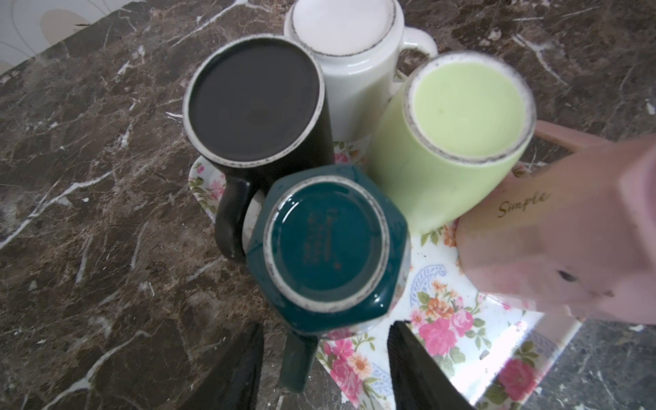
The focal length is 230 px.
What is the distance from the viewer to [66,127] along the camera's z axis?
0.844 feet

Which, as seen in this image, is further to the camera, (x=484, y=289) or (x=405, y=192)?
(x=484, y=289)

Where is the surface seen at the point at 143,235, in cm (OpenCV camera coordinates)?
(-17.2, 2.8, 21.7)

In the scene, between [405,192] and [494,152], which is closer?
[494,152]

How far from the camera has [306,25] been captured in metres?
0.151

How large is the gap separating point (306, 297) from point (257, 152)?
0.070 metres

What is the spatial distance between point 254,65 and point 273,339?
0.184 meters

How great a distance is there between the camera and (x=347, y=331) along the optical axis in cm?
8.4

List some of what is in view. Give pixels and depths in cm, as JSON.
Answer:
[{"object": "white mug", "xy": [354, 53], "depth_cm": 14.2}, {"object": "light green mug", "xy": [462, 117], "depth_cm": 10.3}, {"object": "black mug", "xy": [251, 99], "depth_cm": 12.4}, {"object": "dark teal mug", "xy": [327, 241], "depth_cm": 8.4}]

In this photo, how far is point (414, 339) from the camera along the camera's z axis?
8.2 cm

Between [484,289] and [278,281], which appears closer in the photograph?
[278,281]

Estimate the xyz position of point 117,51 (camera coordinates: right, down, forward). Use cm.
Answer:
(-25.4, -17.4, 27.9)

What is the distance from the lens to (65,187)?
0.238 metres

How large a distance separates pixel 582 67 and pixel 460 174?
0.825ft

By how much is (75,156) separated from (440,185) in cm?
35.3

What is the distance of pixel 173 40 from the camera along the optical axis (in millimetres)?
276

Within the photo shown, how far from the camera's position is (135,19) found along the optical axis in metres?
0.291

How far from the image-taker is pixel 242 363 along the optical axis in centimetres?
7.3
